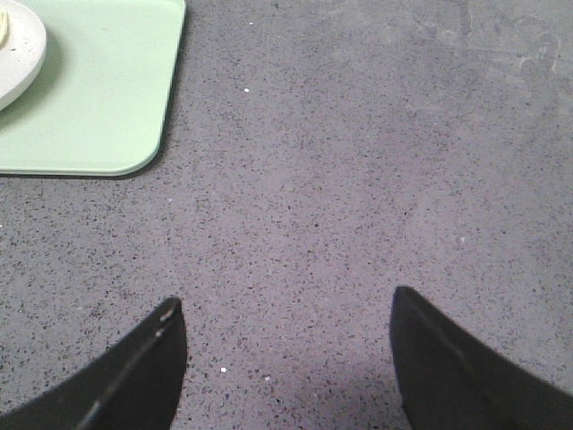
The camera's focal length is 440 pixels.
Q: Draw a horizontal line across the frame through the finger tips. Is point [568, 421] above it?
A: no
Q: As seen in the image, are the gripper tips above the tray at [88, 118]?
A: no
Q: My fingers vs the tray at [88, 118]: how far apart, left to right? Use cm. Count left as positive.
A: +17.9
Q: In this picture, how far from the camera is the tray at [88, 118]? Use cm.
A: 39.4
